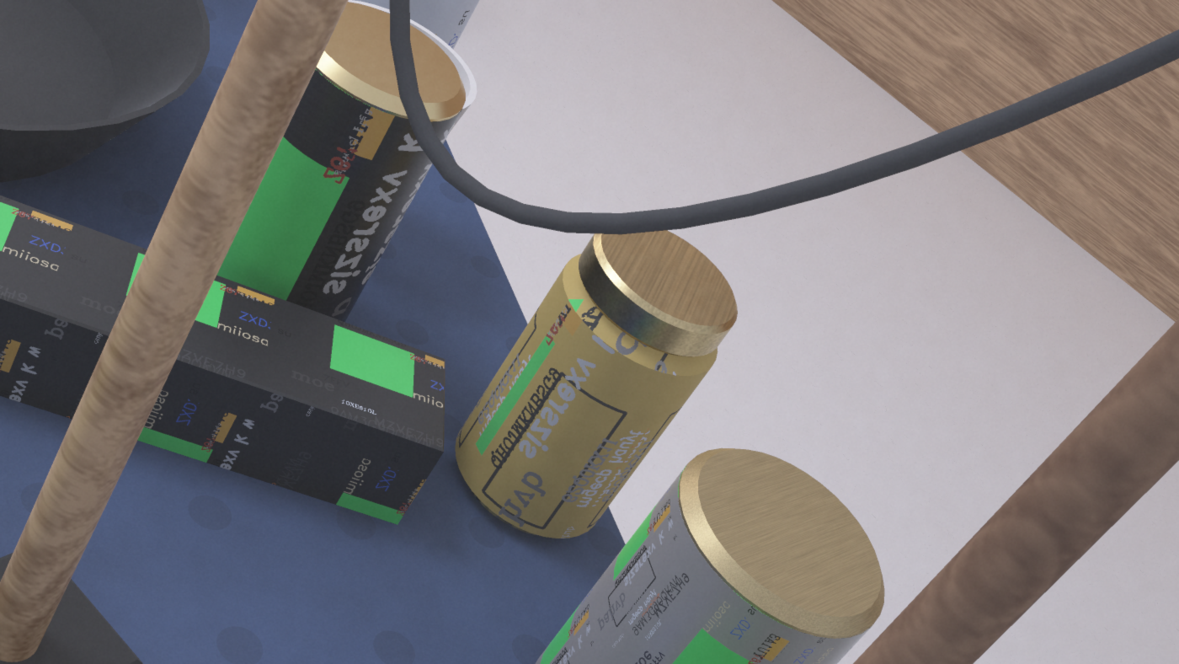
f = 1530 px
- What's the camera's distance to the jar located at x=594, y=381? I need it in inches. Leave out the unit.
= 21.0
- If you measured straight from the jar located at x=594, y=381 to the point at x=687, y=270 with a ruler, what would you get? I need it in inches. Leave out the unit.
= 2.1
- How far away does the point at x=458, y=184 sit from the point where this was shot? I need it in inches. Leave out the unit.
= 11.6
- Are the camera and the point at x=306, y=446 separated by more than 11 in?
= Yes.
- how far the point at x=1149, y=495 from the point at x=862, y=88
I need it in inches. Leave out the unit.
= 42.7
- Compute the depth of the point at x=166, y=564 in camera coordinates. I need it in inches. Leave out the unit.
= 19.0
